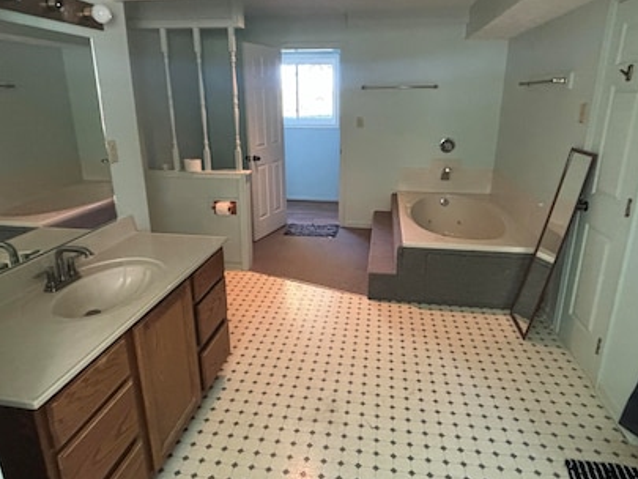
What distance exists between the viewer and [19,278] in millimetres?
1500

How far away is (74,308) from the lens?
1.57m

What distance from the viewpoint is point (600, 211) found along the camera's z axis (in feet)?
6.82

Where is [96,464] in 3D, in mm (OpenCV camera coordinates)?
(-659, 663, 1237)

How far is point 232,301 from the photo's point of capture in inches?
119

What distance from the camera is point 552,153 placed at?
2.67 meters

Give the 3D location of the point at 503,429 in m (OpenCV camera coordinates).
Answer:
(0.86, 0.87, 1.87)

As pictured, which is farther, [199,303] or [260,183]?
[260,183]

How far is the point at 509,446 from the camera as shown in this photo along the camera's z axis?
1.78m

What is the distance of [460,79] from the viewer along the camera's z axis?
389 cm

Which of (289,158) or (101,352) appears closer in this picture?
(101,352)

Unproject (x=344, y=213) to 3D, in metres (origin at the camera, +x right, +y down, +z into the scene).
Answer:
(0.30, -0.32, 4.60)

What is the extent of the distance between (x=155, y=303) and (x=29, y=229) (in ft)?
2.01

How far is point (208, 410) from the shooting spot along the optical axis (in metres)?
2.01

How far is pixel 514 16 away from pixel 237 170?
2380 millimetres

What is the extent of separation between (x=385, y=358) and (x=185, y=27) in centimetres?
293

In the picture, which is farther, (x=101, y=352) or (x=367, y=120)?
(x=367, y=120)

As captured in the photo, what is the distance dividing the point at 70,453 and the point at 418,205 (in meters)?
3.38

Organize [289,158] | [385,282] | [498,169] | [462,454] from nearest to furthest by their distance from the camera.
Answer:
[462,454], [385,282], [498,169], [289,158]

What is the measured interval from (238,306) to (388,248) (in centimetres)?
133

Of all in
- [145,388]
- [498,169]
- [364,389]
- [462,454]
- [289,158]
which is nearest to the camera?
[145,388]

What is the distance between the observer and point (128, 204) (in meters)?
2.11

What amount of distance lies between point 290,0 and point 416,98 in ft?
5.16
